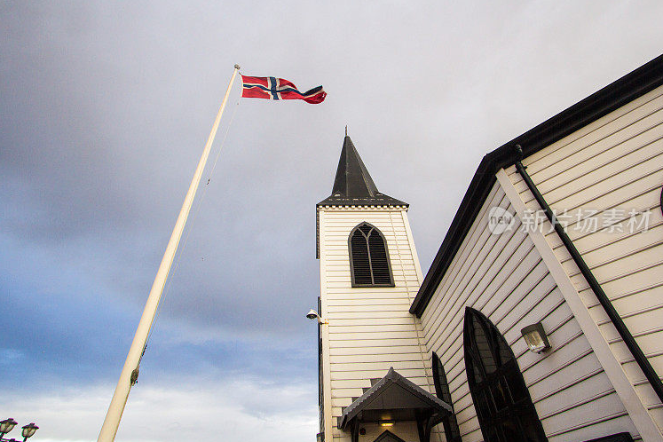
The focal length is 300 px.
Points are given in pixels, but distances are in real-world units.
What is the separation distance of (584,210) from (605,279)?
1006 mm

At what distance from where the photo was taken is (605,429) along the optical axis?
3.40 meters

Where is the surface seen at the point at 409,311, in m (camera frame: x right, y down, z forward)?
(2.54, 2.91, 9.84)

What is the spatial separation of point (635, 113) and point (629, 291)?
8.53ft

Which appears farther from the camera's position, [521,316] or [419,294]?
[419,294]

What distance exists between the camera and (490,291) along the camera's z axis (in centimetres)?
572

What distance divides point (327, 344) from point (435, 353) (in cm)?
305

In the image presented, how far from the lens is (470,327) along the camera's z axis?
657cm

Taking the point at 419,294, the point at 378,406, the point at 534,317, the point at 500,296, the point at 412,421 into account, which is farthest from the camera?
the point at 419,294

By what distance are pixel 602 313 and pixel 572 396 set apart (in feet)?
3.79

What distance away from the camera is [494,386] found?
5.62m

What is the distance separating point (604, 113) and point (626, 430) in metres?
4.18

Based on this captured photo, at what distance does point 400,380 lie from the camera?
6.63 metres

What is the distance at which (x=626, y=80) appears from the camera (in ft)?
14.3

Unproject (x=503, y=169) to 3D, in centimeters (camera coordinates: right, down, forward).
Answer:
(297, -89, 523)

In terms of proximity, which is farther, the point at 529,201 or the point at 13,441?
the point at 13,441

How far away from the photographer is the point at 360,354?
29.3 ft

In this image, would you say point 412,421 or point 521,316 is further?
point 412,421

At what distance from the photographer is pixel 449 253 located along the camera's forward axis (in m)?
7.42

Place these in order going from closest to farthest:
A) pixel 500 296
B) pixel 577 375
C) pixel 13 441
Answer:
pixel 577 375 → pixel 500 296 → pixel 13 441

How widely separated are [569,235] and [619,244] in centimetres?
54

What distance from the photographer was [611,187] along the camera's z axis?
411 centimetres

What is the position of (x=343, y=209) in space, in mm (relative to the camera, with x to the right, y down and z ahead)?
(506, -498, 12719)
